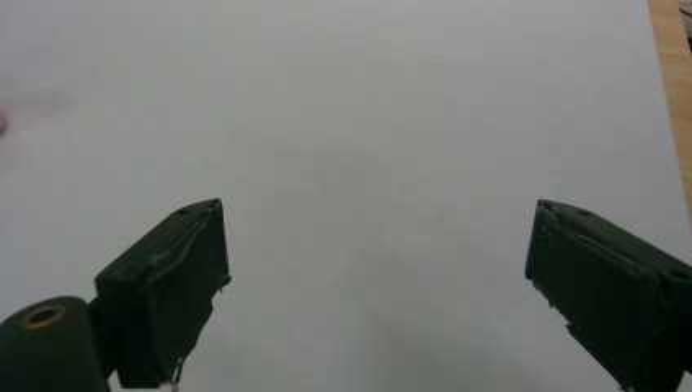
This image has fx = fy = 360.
* **camera proximity point 446,218 vs point 493,89:** point 446,218
* **Distance (point 137,79, point 469,84) (cm):** 21.9
* **farther target (point 616,90, point 448,247):** point 616,90
* **closest to lens, point 137,79 or point 389,365:** point 389,365
* **measured distance point 493,89 to point 446,218 (cm):** 10.6
* **point 616,90 to point 448,247 straight line (cm):** 16.9
* **point 469,84 depth value (cm):** 23.1
